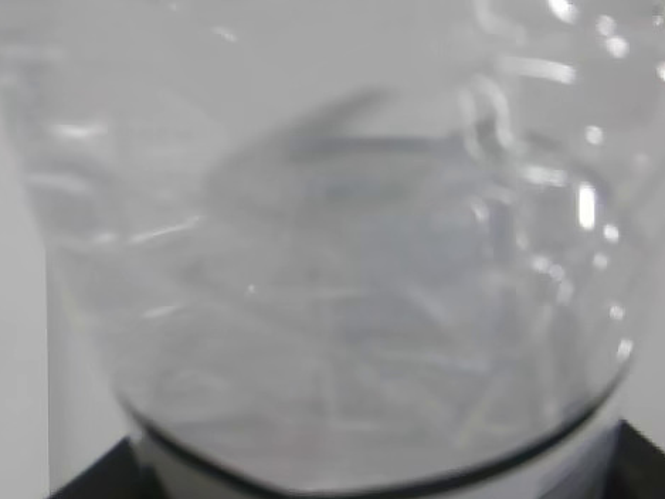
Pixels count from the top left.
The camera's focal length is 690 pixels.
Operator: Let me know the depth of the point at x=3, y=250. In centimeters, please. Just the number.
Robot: 54.9
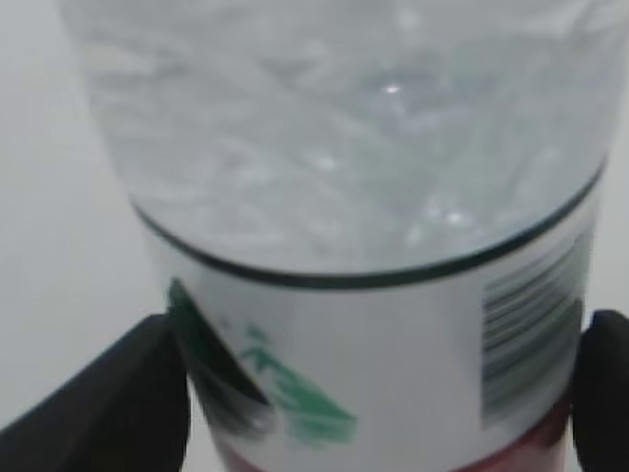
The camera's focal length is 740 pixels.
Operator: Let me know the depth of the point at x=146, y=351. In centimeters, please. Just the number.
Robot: 10.3
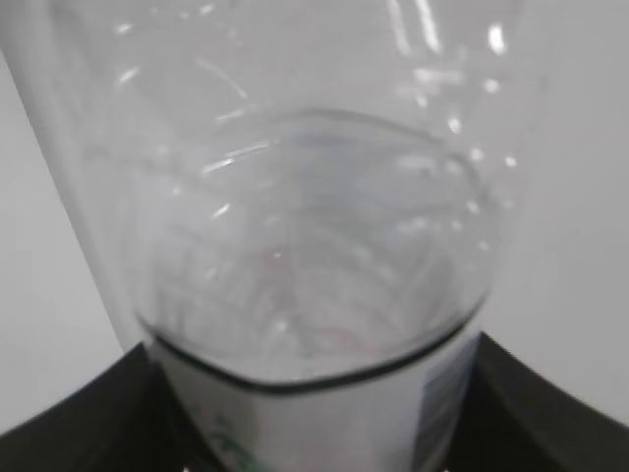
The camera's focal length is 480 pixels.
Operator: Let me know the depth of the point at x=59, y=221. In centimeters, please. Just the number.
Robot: 62.0
